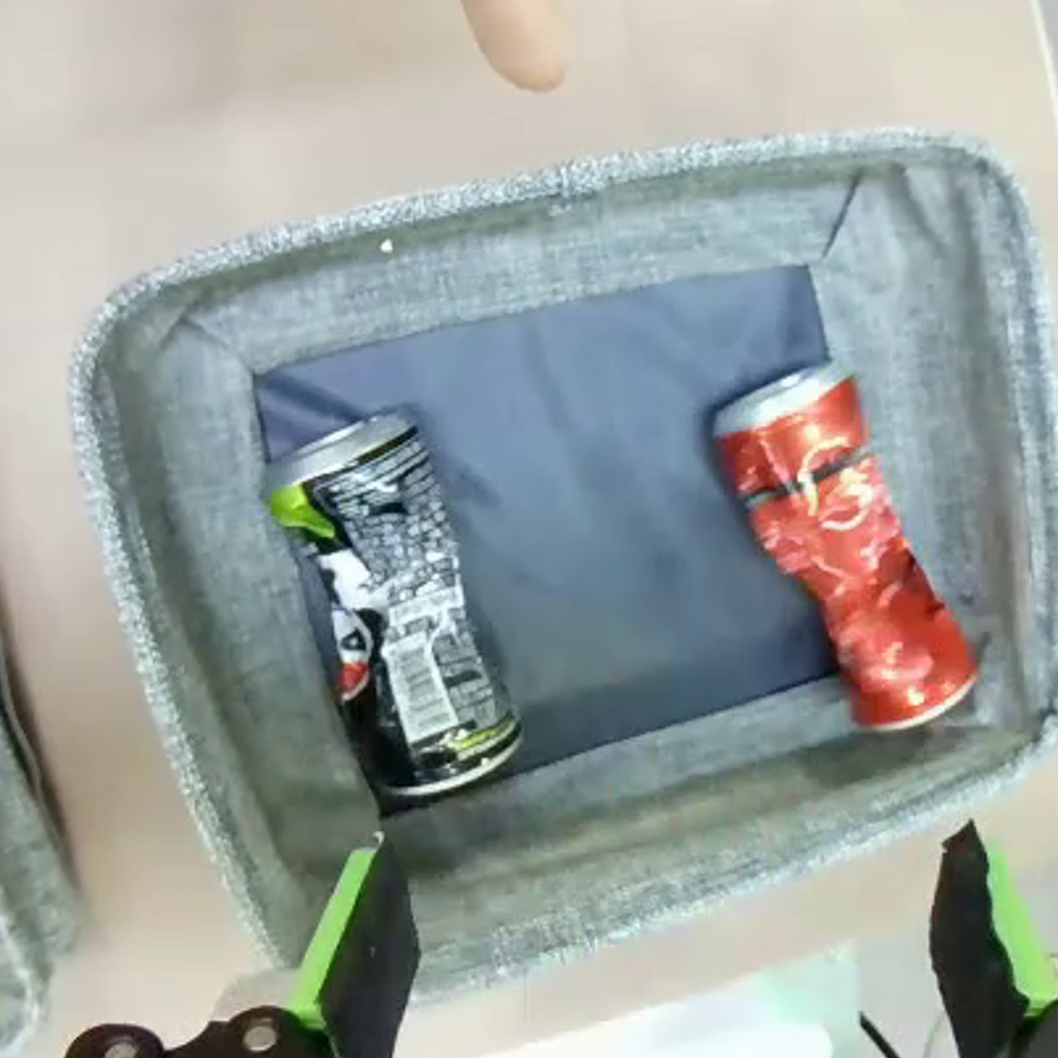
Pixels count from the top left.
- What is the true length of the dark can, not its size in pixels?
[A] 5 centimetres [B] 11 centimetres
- [B] 11 centimetres
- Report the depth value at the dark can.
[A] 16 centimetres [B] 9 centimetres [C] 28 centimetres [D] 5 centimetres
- [C] 28 centimetres
